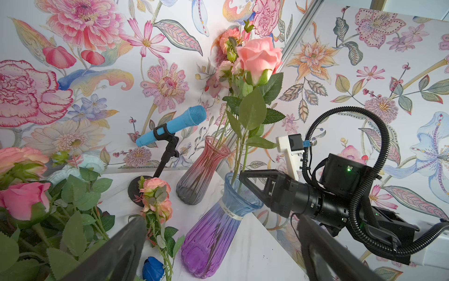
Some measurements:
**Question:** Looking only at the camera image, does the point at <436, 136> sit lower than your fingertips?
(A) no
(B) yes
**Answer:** A

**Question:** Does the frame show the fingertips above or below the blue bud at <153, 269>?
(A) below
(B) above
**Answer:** B

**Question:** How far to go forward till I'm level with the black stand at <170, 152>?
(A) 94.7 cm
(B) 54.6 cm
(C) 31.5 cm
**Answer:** C

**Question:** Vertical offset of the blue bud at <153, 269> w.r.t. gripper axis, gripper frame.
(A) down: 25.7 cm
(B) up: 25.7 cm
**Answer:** A

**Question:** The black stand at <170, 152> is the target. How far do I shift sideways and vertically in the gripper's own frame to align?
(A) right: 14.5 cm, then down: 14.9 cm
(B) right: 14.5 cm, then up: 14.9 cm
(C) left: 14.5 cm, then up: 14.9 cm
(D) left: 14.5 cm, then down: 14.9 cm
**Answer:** D

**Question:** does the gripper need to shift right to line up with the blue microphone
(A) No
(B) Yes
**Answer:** A

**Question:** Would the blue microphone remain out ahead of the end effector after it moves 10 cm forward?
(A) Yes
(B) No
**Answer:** A

